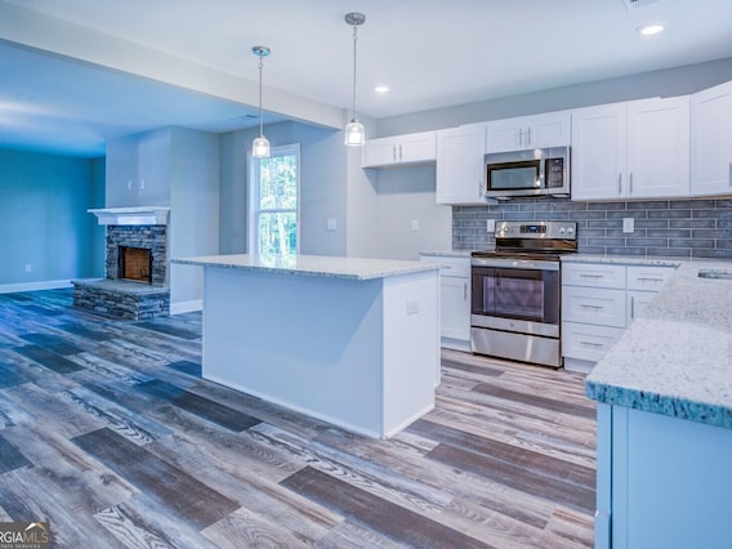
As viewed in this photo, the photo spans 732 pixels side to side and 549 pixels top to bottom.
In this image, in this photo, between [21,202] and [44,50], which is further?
[21,202]

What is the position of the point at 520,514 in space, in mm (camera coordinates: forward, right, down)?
(1879, 613, 954)

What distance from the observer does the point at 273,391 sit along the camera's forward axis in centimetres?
314

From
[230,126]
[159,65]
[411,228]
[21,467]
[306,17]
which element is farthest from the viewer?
[230,126]

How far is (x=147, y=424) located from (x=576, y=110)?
3.85m

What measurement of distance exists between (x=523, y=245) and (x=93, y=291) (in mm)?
5592

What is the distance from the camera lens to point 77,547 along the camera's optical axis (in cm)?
172

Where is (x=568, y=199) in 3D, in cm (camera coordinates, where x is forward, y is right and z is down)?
(406, 175, -65)

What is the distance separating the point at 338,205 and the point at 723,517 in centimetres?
476

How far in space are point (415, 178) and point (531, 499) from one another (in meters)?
3.72

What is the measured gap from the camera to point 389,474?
220 cm

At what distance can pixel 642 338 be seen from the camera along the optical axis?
0.91 m

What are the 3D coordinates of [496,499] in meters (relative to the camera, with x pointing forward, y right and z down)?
(1.99, 0.55, 0.94)

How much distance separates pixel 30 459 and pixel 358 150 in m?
3.89

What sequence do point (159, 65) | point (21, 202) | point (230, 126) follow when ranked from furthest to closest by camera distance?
1. point (21, 202)
2. point (230, 126)
3. point (159, 65)

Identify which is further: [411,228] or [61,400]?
[411,228]

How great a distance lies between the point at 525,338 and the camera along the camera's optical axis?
3.94m

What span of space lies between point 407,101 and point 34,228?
295 inches

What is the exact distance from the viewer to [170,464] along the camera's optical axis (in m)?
2.31

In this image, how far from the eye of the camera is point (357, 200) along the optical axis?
5.18m

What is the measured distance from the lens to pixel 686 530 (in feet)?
1.98

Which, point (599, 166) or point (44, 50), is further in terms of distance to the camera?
point (599, 166)

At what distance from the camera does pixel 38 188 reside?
8674mm
